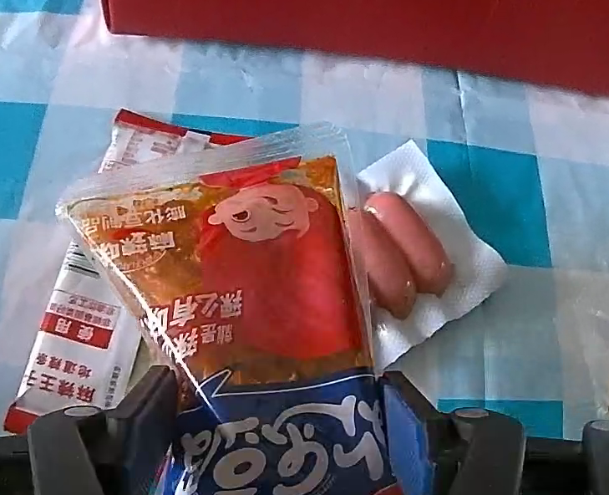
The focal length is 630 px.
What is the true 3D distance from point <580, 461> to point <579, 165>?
About 216 mm, straight-line.

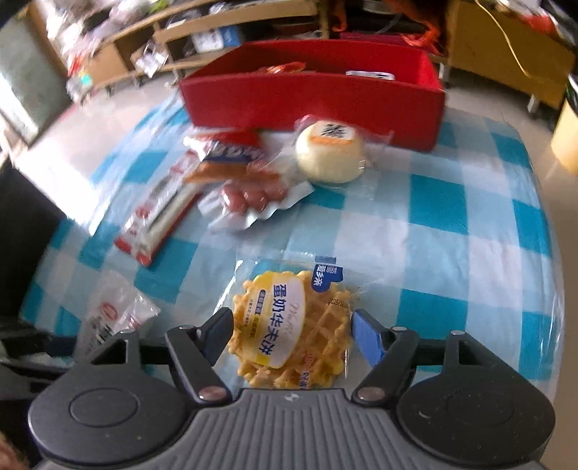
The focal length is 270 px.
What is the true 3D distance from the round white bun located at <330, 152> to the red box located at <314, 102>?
About 72 mm, straight-line.

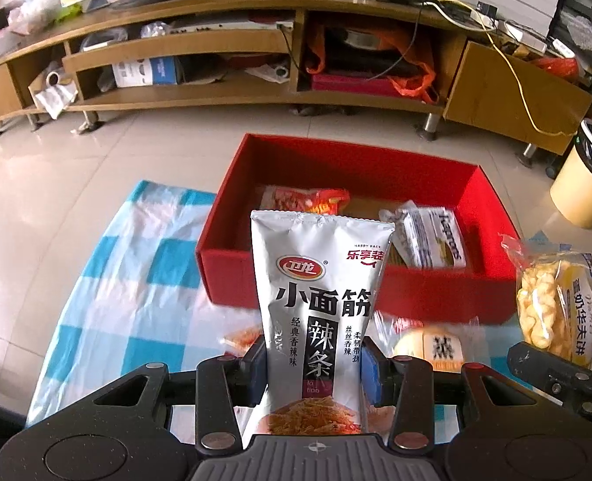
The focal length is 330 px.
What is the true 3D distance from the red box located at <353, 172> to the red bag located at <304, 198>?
About 85 mm, straight-line.

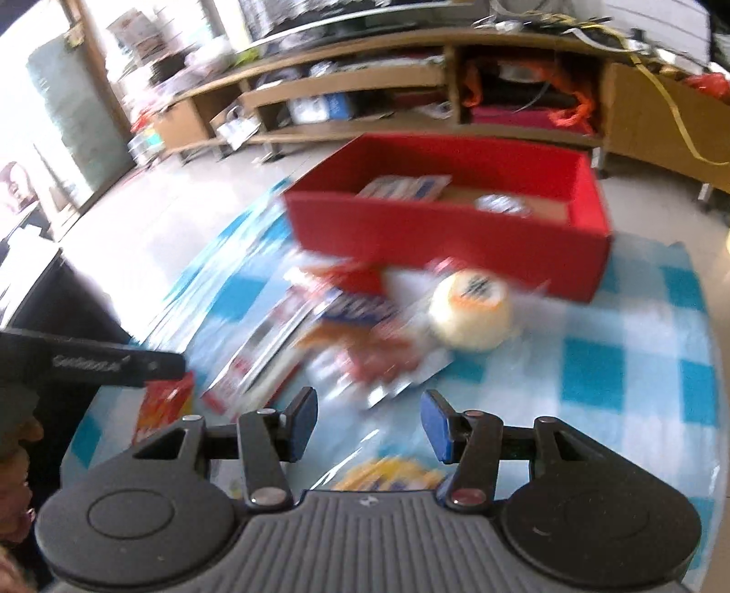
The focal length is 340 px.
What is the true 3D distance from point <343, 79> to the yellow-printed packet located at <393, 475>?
About 936 mm, straight-line.

